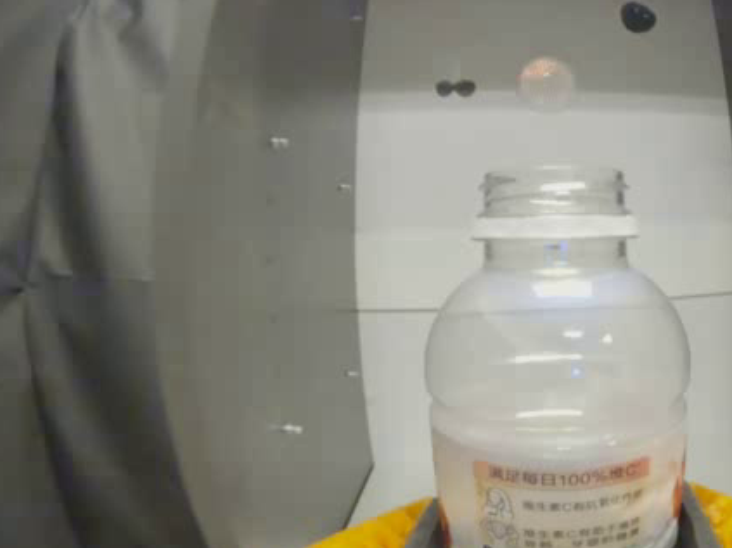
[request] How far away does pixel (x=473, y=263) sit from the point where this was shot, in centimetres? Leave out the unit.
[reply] 47.0
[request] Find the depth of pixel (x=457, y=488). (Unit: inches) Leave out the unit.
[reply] 4.6
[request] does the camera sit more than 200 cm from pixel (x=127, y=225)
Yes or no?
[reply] no
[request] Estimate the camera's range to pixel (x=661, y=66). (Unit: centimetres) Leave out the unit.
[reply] 44.1
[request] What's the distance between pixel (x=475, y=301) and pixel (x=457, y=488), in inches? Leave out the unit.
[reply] 2.0
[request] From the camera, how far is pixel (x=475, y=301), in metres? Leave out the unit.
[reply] 0.121
